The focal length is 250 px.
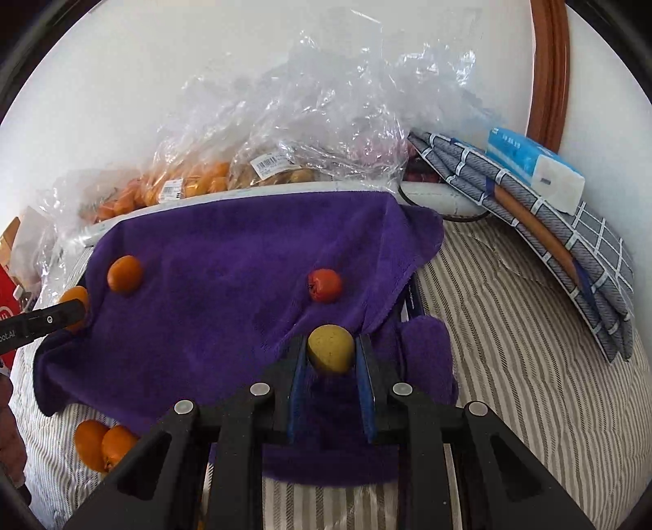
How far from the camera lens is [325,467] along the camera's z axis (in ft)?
0.284

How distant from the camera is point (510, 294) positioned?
17.2 cm

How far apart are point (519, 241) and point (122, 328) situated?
0.407m

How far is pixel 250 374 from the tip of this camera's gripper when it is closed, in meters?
0.055

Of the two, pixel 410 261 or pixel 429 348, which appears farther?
pixel 410 261

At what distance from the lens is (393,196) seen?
204 millimetres

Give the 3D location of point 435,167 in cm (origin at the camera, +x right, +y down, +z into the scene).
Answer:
(11.2, -11.8, 23.4)

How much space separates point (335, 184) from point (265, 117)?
0.516 feet

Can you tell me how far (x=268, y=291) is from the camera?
0.178 m

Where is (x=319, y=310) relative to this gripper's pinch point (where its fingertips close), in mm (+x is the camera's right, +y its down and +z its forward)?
(-8, -15, 34)

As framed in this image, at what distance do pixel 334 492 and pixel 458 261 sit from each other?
0.198 meters

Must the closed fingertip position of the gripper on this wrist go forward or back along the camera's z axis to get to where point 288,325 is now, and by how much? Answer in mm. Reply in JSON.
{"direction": "forward", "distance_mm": 28}

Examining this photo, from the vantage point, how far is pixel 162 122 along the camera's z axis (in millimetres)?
280

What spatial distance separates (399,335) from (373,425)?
3.22 inches

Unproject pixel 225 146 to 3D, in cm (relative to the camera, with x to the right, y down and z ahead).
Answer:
(-14.8, -18.6, 29.8)

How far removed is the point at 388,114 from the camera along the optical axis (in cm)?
19.6

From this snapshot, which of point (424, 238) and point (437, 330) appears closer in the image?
point (437, 330)

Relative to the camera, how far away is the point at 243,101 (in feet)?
0.890

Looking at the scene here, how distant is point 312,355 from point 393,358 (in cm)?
5.2

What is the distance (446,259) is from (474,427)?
172 mm

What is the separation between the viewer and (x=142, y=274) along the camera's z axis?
0.655 ft

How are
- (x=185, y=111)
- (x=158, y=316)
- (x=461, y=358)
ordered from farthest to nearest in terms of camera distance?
(x=185, y=111) → (x=158, y=316) → (x=461, y=358)

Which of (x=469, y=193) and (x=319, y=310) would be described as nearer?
(x=319, y=310)

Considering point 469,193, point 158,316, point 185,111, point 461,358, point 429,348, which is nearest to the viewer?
point 429,348

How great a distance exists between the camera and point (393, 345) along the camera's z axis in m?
0.138

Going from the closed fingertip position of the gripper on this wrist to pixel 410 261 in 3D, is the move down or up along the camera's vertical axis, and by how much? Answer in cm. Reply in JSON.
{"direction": "up", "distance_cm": 4.7}

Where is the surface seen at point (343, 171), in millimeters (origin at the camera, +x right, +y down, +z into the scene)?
(13, -104, 233)
